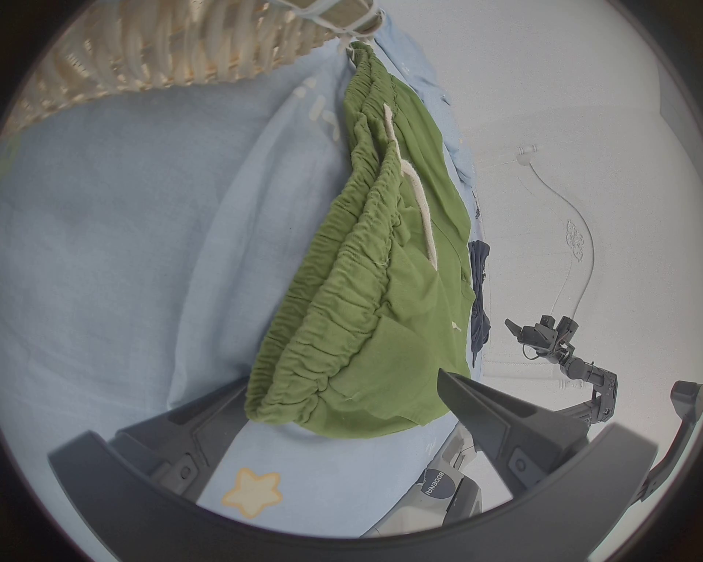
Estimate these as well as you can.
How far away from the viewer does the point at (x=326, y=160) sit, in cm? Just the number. 11.1
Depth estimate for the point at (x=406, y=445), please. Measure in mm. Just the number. 186
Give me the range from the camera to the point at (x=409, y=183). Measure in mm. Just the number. 147
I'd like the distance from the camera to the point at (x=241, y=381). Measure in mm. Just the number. 67
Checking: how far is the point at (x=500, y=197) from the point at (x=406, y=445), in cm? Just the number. 132.5
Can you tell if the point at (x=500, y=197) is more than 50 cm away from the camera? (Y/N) Y
